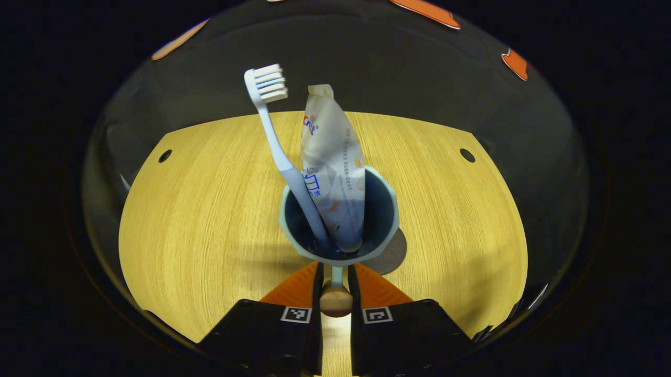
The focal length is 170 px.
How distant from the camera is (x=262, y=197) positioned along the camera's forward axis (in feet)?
0.802

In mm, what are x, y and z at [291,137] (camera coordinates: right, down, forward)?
(-90, -124, 320)

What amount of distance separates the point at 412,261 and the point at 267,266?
20.2 centimetres

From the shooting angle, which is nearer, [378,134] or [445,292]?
[445,292]

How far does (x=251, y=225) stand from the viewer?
0.218 m

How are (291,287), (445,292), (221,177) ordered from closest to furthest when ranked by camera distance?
(291,287)
(445,292)
(221,177)

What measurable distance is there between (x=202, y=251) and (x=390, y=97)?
508mm

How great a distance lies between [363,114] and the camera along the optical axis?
1.225 ft

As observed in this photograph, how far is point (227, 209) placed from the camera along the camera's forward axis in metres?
0.227

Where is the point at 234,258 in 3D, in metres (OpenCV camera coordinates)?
(-0.142, 0.108, 0.188)

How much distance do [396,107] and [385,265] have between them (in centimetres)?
39.1

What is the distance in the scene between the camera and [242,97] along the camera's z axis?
0.299 m

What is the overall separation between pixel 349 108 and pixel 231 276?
449 millimetres

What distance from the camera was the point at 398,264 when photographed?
198 millimetres

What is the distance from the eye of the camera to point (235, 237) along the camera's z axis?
20.5cm

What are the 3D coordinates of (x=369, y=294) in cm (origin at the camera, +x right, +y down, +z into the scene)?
(2.1, 7.1, 8.3)

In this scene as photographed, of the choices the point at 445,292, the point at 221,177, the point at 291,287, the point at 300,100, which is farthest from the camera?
the point at 300,100

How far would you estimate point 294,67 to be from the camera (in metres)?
0.241

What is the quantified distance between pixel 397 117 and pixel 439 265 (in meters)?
0.398

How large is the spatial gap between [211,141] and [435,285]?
1.812ft

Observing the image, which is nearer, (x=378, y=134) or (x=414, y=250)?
(x=414, y=250)

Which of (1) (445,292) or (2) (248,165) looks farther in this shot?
(2) (248,165)

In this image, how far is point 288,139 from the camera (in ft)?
1.039
